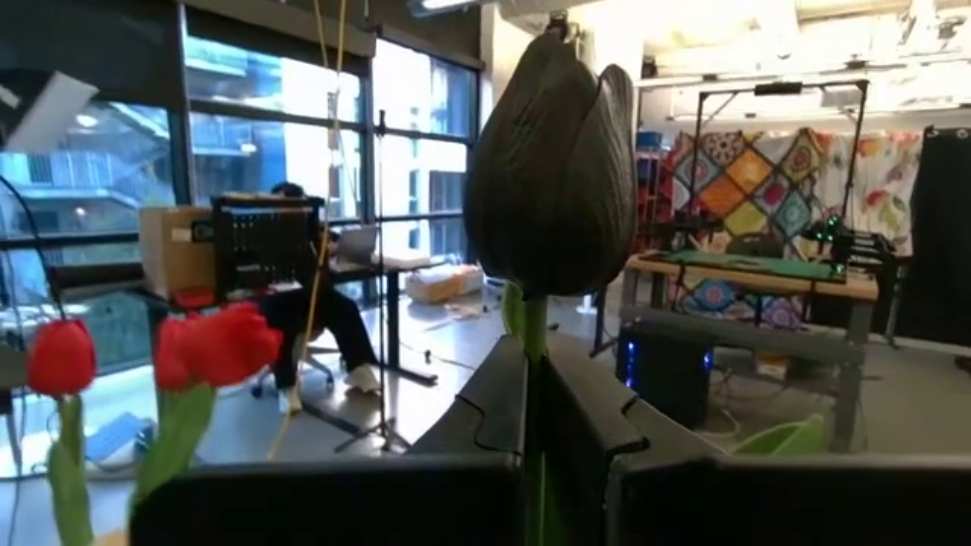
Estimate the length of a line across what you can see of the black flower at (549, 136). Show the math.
Actual size: about 4.9 cm
Endpoints: (549, 34), (549, 294)
Size in the image = 294 - 34 = 260 px
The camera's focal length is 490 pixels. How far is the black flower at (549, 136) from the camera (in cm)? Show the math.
Distance from the camera = focal length * actual size / size in the image = 490 * 4.9 / 260 = 9.2 cm
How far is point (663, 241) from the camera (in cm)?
321.4
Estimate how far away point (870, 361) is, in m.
3.68
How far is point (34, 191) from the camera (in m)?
2.74
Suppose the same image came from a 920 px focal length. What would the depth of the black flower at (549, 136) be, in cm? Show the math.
Distance from the camera = focal length * actual size / size in the image = 920 * 4.9 / 260 = 17.3 cm
